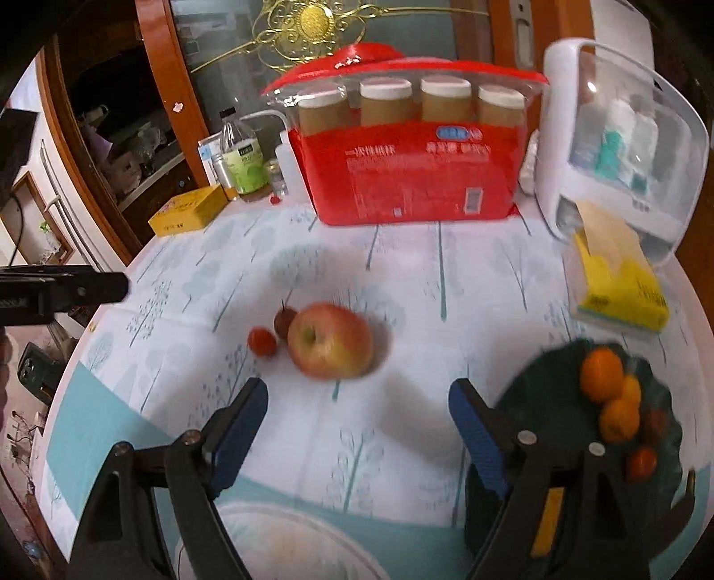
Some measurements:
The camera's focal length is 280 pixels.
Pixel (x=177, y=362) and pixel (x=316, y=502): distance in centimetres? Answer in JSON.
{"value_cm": 22.4}
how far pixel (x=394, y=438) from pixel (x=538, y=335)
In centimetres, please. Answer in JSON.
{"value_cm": 16.8}
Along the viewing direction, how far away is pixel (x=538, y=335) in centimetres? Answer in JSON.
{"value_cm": 22.2}
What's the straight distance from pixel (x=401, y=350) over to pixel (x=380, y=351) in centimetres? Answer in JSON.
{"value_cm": 1.9}
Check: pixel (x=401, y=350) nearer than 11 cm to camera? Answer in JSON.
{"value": false}
